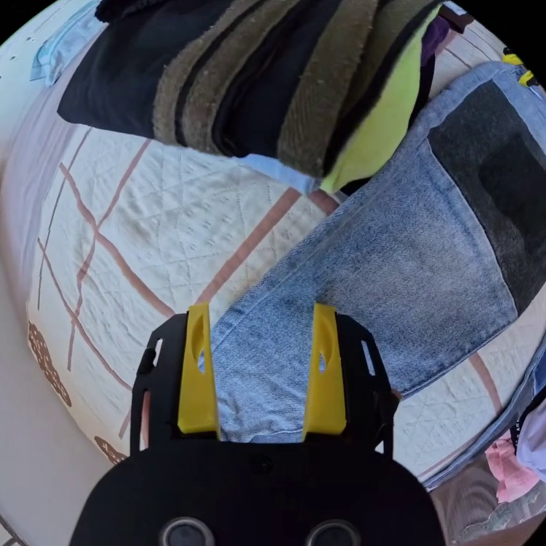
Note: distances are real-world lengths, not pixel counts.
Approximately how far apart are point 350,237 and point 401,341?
0.353 feet

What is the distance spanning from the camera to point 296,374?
7.37 inches

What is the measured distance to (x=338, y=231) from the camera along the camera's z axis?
0.162 m

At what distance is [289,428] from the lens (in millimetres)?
196

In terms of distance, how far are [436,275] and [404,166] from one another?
0.098 metres

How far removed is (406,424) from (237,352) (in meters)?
0.233

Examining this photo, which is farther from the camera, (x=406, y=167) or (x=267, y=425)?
(x=267, y=425)

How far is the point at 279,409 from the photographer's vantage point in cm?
19.6

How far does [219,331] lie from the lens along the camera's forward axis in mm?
198

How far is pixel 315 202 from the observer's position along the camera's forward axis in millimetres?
173

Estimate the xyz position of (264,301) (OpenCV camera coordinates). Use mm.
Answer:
(-8, 26, 184)

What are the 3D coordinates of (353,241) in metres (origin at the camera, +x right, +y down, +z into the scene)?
(0.066, -0.027, 0.163)

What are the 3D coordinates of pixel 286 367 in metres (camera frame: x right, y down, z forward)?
(0.015, 0.093, 0.189)

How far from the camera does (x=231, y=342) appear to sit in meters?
0.197

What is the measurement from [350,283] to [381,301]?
3.3 cm

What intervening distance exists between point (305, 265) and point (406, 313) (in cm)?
10.2

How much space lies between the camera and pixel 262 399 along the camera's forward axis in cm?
19.9

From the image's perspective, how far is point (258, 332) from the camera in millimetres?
190

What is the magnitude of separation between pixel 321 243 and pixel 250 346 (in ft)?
0.388
